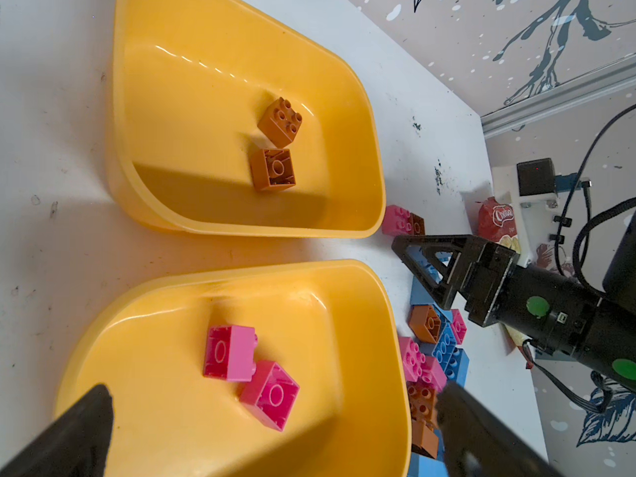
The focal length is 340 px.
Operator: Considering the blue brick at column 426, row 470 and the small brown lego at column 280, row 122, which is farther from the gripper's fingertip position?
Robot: The blue brick.
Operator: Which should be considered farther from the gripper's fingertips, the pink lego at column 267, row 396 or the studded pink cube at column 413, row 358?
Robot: The studded pink cube.
